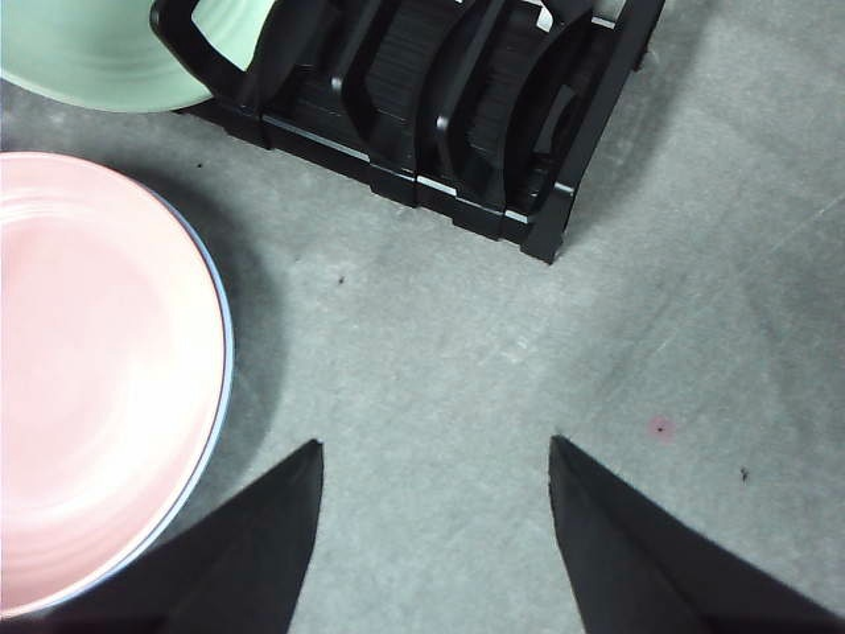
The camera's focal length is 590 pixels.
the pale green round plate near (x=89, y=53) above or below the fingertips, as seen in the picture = above
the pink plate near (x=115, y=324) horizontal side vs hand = left
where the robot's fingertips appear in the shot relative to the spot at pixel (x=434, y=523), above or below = above
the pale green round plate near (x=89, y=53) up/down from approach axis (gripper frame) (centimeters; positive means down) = -8.4
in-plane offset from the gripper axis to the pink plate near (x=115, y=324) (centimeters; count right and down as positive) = [-15.3, 3.6]
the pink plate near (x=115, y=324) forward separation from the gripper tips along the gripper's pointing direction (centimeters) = 16.3
